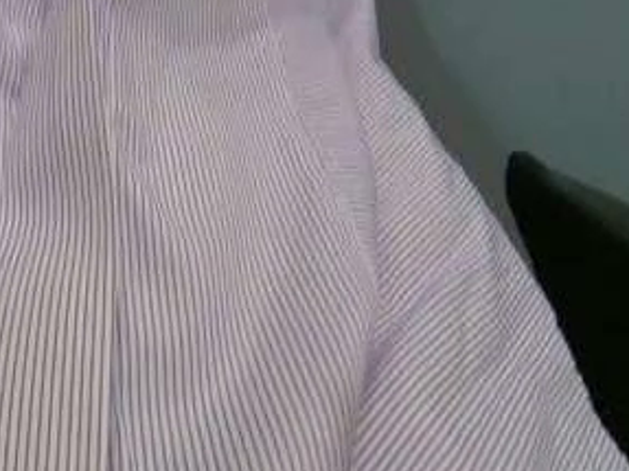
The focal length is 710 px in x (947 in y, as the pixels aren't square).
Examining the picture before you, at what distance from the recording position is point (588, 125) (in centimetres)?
57.0

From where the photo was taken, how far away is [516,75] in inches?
23.09

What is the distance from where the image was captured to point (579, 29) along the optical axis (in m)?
0.56

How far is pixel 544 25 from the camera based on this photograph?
57.4 centimetres
